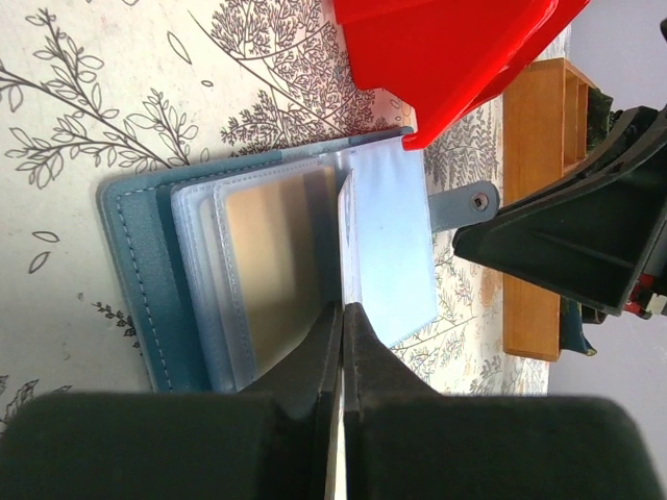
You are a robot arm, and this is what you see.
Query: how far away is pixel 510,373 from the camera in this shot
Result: 0.457 meters
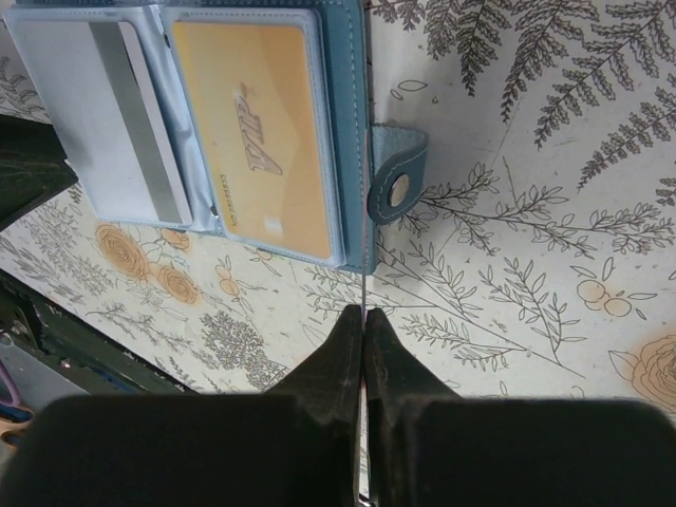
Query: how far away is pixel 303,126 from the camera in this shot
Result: 0.154 meters
